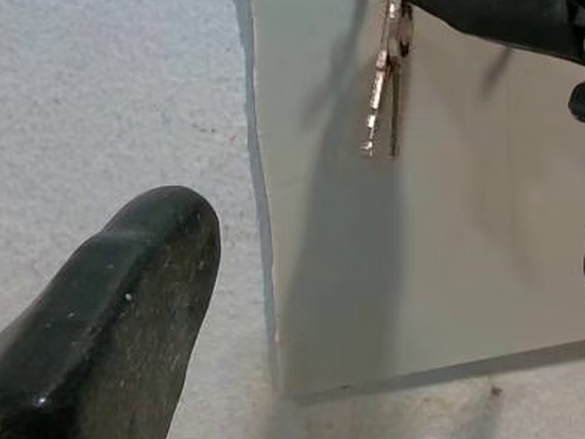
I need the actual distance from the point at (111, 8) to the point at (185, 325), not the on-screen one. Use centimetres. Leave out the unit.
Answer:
15.6
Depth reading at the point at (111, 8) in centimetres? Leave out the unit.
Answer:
21.0
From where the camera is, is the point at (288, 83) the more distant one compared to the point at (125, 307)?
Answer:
yes
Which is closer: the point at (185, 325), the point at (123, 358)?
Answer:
point at (123, 358)
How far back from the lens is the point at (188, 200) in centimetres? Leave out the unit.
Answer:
9.8
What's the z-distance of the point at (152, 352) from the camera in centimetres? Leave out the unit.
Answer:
7.7
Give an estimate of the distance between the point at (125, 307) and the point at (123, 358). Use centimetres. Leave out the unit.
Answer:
0.5
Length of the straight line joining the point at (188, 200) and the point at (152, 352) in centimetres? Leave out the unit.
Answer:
2.9
